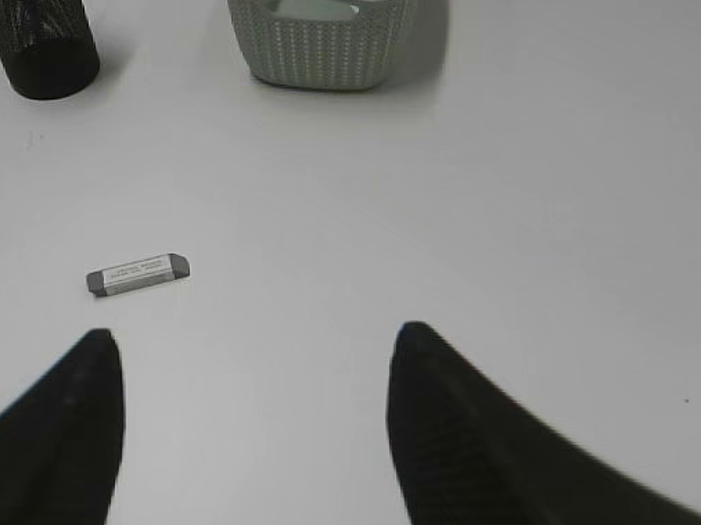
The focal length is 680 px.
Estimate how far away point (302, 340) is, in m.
0.405
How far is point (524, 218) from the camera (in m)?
0.453
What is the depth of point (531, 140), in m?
0.499
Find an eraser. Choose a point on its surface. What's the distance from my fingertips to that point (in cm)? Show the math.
Where the fingertips would meet: pixel (258, 380), depth ≈ 12.1 cm
Eraser: pixel (143, 273), depth ≈ 43.3 cm
Forward = object depth - fingertip depth = 43.3 - 12.1 = 31.2 cm
Right of the fingertips ≈ -7.6 cm
Down from the fingertips ≈ -0.3 cm
Straight-line distance = √(forward² + right² + down²) = √(31.2² + (-7.6)² + (-0.3)²) = 32.1 cm
